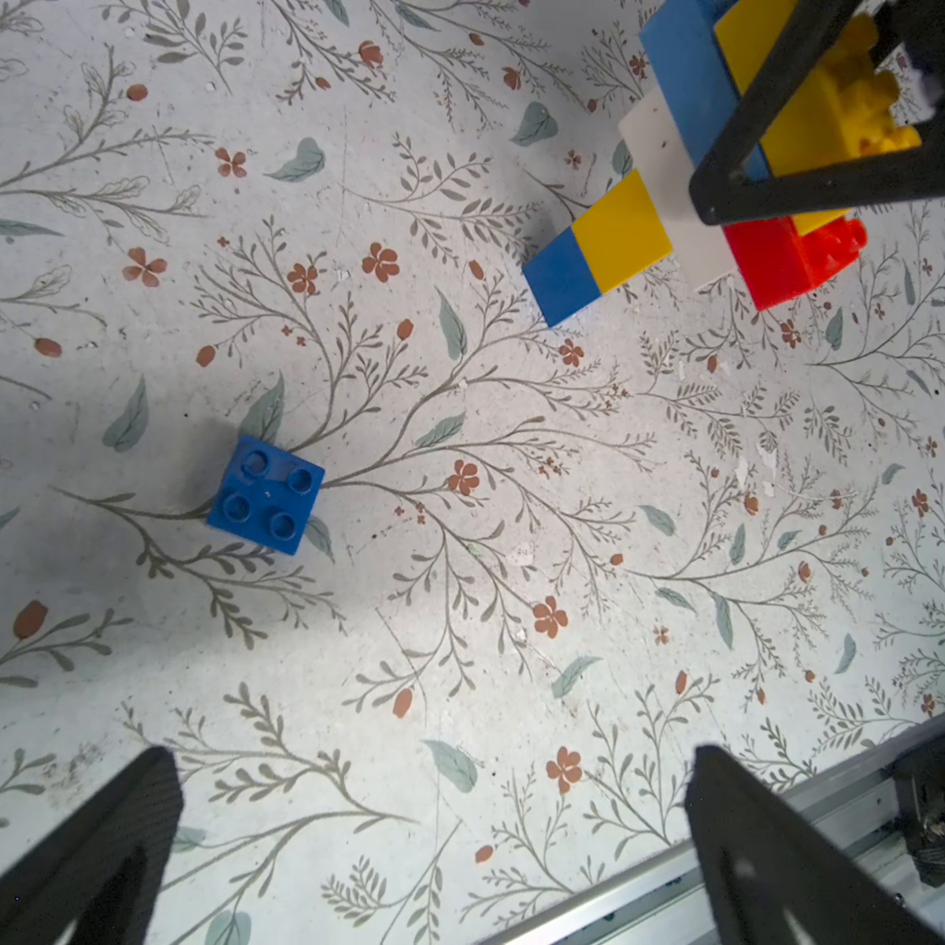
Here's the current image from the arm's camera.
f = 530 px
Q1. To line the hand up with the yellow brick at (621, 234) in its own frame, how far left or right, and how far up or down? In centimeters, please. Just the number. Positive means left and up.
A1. -7.7, 7.2

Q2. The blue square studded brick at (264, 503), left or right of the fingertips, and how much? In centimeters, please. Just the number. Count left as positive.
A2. 5.6

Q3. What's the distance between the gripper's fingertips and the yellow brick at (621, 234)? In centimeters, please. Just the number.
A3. 19.6

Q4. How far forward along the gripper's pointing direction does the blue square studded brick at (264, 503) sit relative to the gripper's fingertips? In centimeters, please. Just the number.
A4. 9.6

